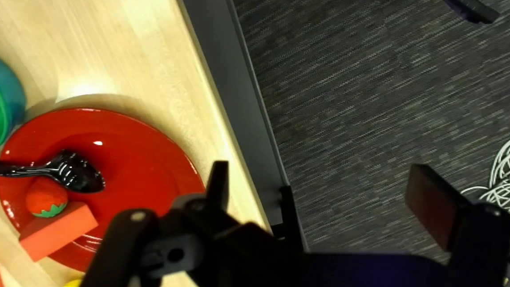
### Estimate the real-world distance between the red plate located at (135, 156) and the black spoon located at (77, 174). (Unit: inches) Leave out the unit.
2.7

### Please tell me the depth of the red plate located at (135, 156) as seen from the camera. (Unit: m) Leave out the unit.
0.400

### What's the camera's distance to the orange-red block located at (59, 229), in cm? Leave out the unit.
39.7

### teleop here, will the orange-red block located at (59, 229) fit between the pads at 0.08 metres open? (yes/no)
Yes

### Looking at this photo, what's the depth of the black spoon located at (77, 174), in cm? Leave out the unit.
39.1

